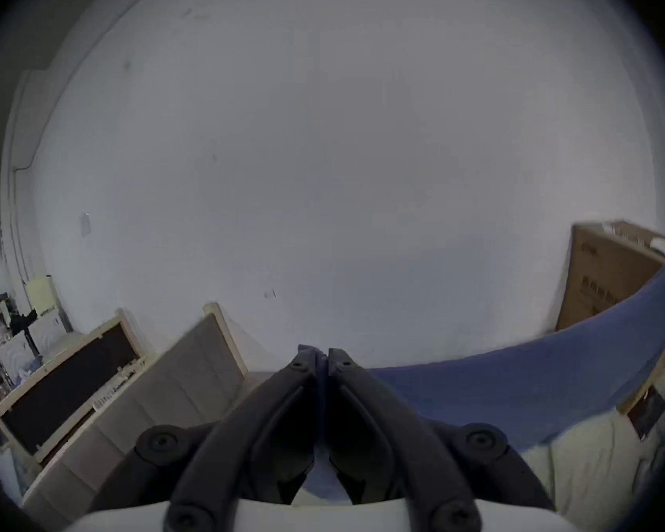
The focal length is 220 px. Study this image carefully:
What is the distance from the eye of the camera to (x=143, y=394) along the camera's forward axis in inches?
16.03

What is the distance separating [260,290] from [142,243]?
66.7 centimetres

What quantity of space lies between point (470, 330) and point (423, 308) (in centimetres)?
23.7

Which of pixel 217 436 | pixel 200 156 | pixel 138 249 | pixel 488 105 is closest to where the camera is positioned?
pixel 217 436

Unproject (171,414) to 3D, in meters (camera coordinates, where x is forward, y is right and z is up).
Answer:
(0.474, -0.490, -0.471)

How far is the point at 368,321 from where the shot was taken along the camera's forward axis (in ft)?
2.546

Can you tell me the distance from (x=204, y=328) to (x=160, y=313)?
0.450 metres

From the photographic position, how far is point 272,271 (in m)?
0.759

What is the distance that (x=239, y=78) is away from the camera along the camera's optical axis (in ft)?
1.767

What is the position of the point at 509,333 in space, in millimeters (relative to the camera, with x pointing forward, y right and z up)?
(723, 739, -285)

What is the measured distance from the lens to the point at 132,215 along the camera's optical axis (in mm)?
765

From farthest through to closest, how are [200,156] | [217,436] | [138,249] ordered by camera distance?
[138,249]
[200,156]
[217,436]

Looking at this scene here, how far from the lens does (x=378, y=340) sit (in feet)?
2.621

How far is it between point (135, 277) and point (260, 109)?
1.043 metres

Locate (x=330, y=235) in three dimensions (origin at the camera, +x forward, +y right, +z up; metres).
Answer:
(0.691, -0.007, 0.094)

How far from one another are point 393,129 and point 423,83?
0.638ft

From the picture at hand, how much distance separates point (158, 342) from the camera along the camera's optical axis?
1011 mm

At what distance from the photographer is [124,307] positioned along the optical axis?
97.3 centimetres

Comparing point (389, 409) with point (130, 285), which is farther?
point (130, 285)

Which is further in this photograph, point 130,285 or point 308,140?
point 130,285

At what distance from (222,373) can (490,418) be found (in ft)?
3.195

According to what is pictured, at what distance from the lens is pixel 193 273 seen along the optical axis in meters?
0.813

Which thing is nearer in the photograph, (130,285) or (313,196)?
(313,196)
